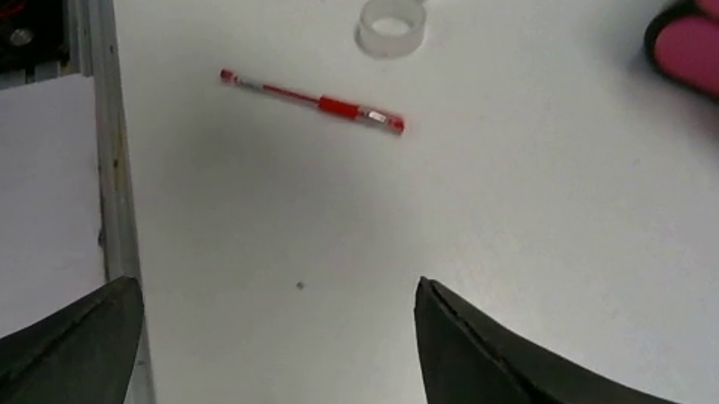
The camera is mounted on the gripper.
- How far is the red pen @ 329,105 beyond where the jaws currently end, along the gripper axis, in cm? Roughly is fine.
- The red pen @ 329,105: 26cm.
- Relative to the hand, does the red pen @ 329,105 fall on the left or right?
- Should be right.
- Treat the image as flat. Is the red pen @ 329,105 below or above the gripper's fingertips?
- In the image, the red pen @ 329,105 is above the gripper's fingertips.
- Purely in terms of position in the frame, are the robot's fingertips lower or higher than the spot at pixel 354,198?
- The robot's fingertips are lower in the frame.
